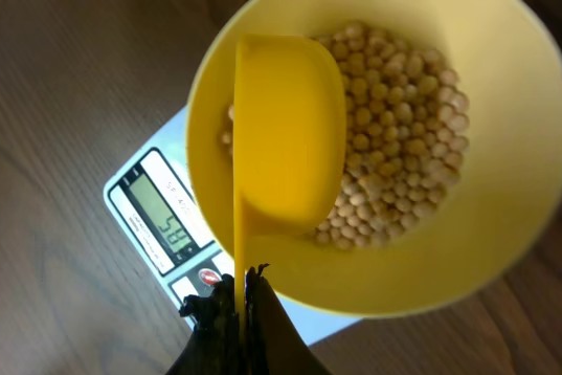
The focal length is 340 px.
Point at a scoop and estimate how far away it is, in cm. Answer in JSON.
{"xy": [290, 113], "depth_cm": 8.3}
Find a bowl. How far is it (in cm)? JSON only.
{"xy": [397, 279], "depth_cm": 12.7}
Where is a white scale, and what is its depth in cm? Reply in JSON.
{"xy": [148, 195], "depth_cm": 21.4}
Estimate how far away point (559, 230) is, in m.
0.165
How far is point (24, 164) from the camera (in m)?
0.265
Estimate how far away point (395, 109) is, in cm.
13.7
